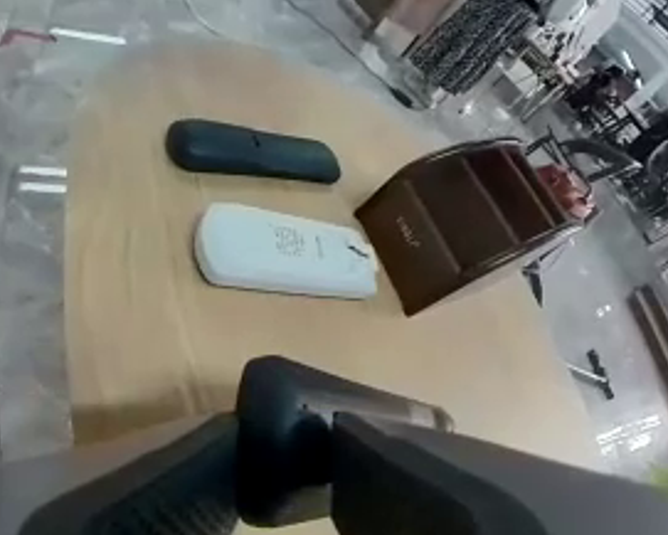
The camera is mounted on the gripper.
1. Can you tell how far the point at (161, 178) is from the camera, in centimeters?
22.3 centimeters
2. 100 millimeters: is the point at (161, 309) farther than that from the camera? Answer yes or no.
Yes
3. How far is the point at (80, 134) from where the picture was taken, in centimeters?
19.9 centimeters
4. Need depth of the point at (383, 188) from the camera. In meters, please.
0.303 meters
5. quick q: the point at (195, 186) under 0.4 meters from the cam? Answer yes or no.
Yes
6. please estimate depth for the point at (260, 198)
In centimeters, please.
26.9 centimeters
